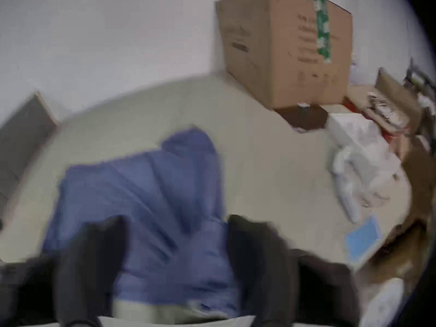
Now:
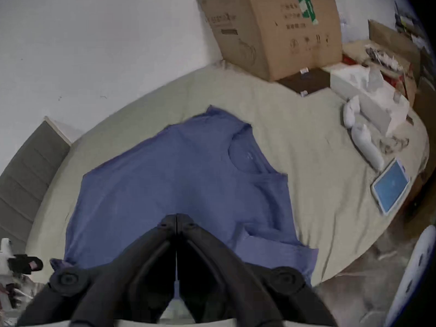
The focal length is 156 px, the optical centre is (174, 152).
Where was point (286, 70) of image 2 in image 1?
[286, 101]
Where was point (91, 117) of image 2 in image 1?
[82, 100]
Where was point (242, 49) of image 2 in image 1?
[248, 68]
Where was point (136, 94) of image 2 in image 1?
[132, 87]
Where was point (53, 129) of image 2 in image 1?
[41, 104]
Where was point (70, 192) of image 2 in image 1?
[48, 178]
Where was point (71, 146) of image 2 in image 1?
[57, 126]
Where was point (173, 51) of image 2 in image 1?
[178, 52]
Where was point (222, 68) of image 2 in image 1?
[224, 81]
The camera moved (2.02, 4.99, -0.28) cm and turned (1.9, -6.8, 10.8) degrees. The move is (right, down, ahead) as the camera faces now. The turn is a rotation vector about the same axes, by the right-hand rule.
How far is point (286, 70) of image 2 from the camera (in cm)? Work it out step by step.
Match in image 1: (286, 101)
Lens distortion: too large to triangulate
Estimated depth: about 46.2 cm
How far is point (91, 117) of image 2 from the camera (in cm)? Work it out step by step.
Match in image 1: (82, 100)
Lens distortion: too large to triangulate
Estimated depth: about 117.4 cm
